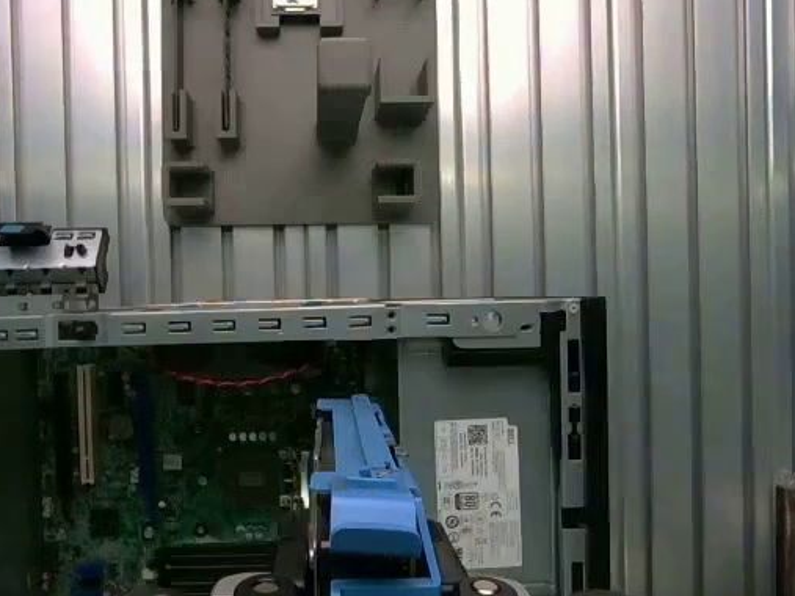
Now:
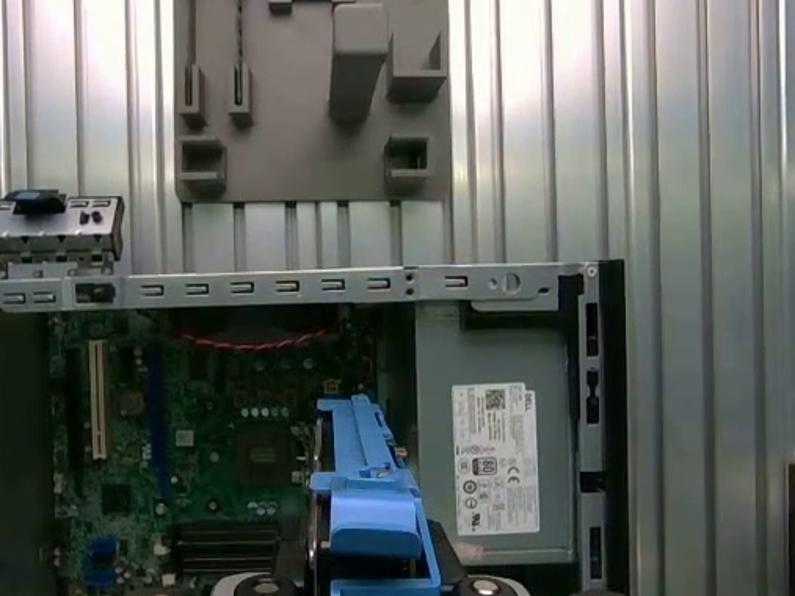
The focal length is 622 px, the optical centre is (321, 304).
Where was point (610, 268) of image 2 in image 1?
[592, 305]
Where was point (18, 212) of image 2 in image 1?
[2, 244]
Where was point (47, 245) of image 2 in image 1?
[32, 277]
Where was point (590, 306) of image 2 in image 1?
[571, 342]
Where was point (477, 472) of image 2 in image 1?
[459, 507]
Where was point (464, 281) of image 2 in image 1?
[446, 318]
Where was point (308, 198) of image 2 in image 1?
[296, 222]
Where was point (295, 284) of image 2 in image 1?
[277, 322]
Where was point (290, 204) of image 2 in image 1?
[279, 228]
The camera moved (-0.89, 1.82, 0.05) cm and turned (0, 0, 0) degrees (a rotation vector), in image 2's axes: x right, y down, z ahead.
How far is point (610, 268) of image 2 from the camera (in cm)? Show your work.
Match in image 1: (592, 305)
Lens distortion: small
Corrected for the turn = (592, 305) rotated by (0, 0, 0) degrees = (592, 305)
Disparity in y = 305 - 268 = 37 px
Pixels from centre = 305 - 304 = 1 px
Depth = (focal length * move down - pixels from centre * move ahead) / disparity = (622 * 1.82 - 1 * 0.05) / 37 = (1132.04 - 0.05) / 37 = 1131.99 / 37 = 30.6 cm
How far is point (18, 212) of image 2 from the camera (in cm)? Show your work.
Match in image 1: (2, 244)
Lens distortion: small
Corrected for the turn = (2, 244) rotated by (0, 0, 0) degrees = (2, 244)
Disparity in y = 244 - 212 = 32 px
Pixels from centre = 244 - 304 = -60 px
Depth = (focal length * move down - pixels from centre * move ahead) / disparity = (622 * 1.82 - (-60) * 0.05) / 32 = (1132.04 - (-3)) / 32 = 1135.04 / 32 = 35.5 cm
